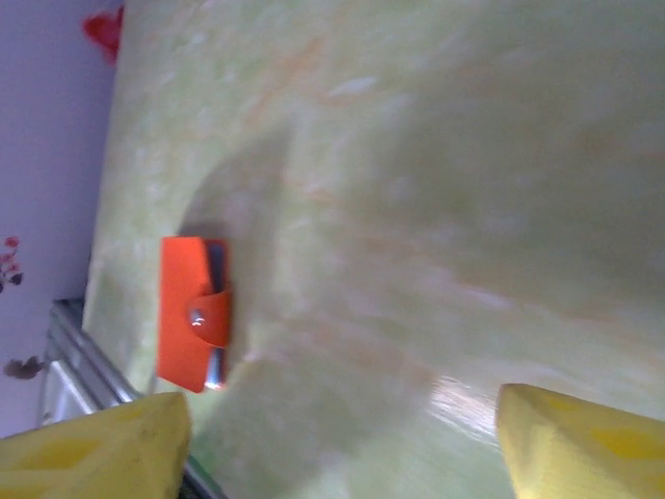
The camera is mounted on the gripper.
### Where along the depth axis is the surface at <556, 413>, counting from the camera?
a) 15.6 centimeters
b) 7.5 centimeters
b

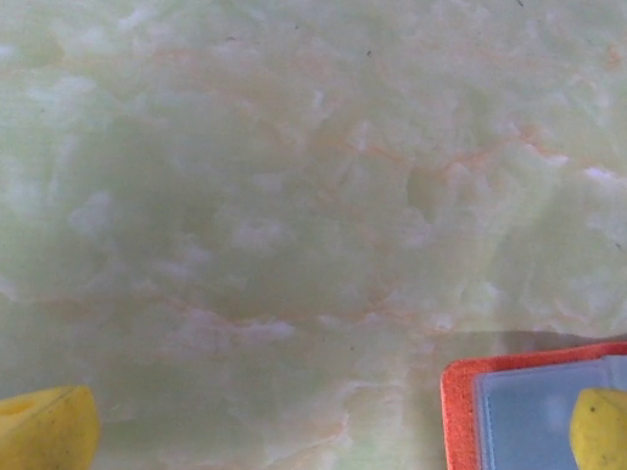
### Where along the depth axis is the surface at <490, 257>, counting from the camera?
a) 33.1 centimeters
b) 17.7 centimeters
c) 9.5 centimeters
b

